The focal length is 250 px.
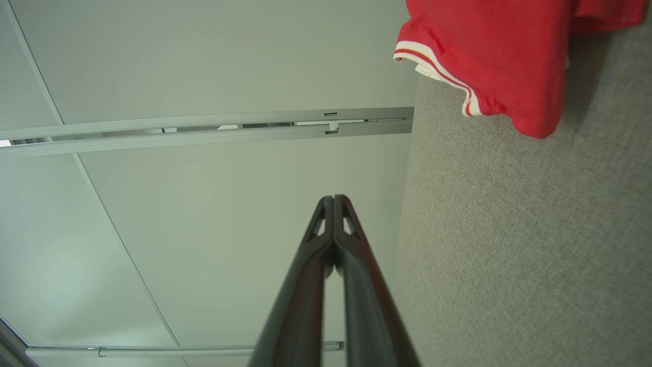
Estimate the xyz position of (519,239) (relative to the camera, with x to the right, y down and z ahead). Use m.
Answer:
(0.131, 0.040, 0.167)

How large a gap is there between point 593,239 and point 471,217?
0.096 metres

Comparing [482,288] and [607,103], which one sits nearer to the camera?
[607,103]

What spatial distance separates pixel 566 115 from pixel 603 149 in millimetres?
27

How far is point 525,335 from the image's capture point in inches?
6.45

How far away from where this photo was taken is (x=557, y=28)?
0.096 metres

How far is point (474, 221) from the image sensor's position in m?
0.213

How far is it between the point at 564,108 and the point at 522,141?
0.031 m

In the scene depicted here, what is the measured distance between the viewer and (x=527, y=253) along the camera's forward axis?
161 mm

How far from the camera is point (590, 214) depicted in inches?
4.80

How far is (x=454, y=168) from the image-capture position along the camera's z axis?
240mm

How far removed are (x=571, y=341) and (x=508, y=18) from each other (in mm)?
173

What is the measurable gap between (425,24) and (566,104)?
0.104m

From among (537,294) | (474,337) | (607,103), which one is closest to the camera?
(607,103)

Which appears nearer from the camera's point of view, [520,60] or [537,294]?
[520,60]

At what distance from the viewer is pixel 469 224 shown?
220mm

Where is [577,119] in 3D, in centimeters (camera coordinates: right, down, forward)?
(13.2, -3.2, 12.6)

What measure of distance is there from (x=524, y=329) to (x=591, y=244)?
3.17 inches

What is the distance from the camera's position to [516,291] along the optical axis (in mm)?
171

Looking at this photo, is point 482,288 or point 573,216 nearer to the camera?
point 573,216

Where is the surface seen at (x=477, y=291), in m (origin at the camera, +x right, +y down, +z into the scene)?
(0.131, 0.095, 0.214)

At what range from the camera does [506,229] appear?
0.584ft

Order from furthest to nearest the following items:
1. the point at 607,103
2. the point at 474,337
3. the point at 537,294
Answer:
the point at 474,337
the point at 537,294
the point at 607,103
